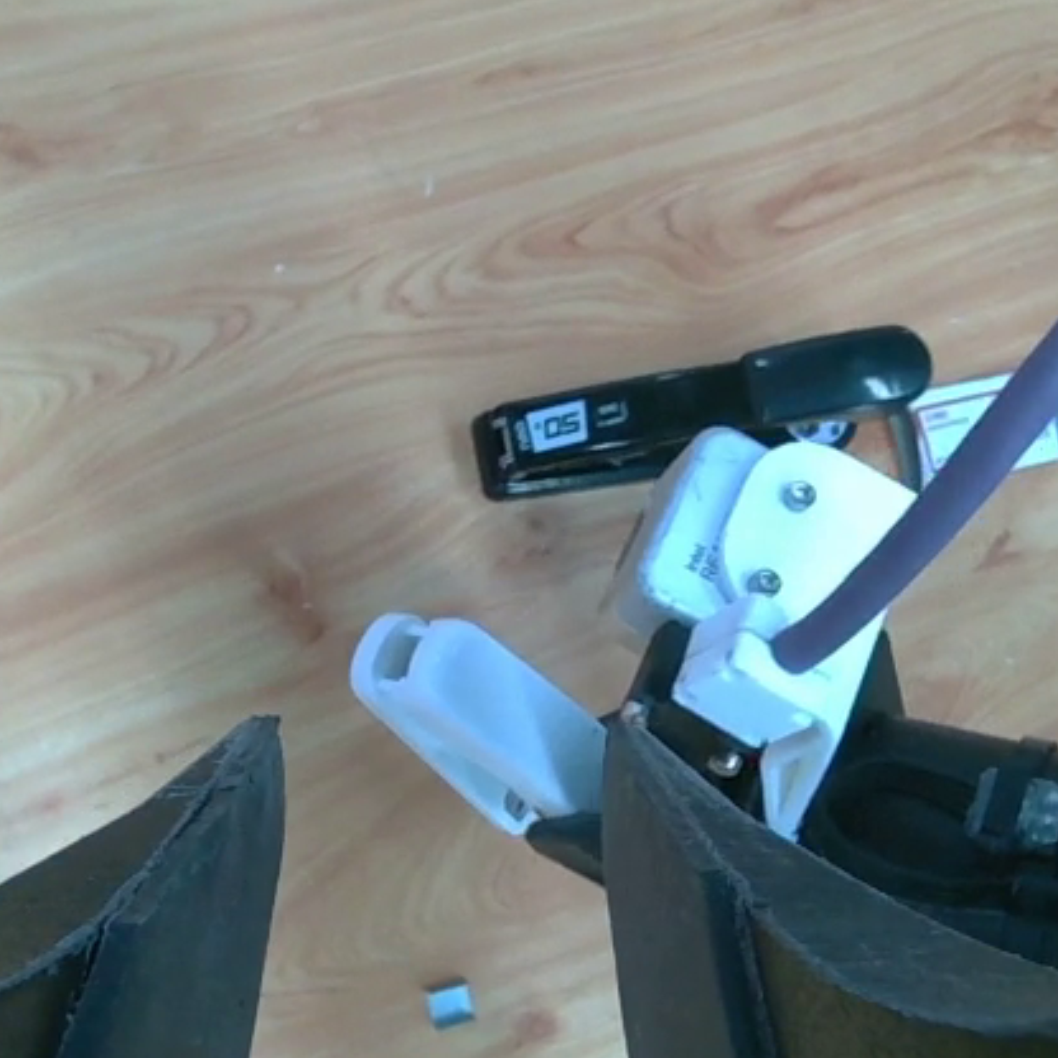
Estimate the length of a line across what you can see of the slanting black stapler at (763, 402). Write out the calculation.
Real size ~ 15.3 cm
Edge pixels: (476, 455), (931, 372)
Size in pixels = sqrt((931 - 476)**2 + (455 - 372)**2) = 463 px
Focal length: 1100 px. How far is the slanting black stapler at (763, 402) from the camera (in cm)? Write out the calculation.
Depth = focal length * real size / size in pixels = 1100 * 15.3 / 463 = 36.3 cm
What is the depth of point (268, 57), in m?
0.394
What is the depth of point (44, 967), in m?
0.066
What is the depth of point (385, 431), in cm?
39.0
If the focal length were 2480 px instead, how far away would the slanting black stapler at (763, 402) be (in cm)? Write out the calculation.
Depth = focal length * real size / size in pixels = 2480 * 15.3 / 463 = 82.0 cm
